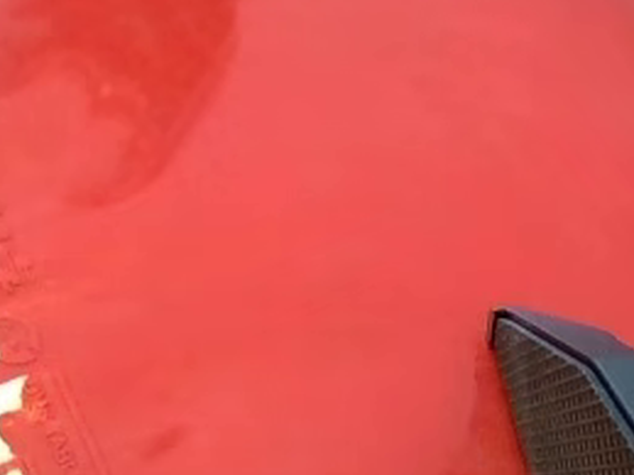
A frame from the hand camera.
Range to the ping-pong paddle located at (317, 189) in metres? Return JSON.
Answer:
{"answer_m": 0.132}
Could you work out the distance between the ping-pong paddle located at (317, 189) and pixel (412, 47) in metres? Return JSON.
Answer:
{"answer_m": 0.027}
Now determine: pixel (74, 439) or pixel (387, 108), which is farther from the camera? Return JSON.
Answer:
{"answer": "pixel (387, 108)"}
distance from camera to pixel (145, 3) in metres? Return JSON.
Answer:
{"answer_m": 0.141}
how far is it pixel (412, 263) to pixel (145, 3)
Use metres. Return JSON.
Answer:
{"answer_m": 0.054}
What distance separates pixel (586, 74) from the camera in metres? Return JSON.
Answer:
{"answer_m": 0.146}
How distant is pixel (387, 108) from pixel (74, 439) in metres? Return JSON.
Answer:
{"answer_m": 0.063}
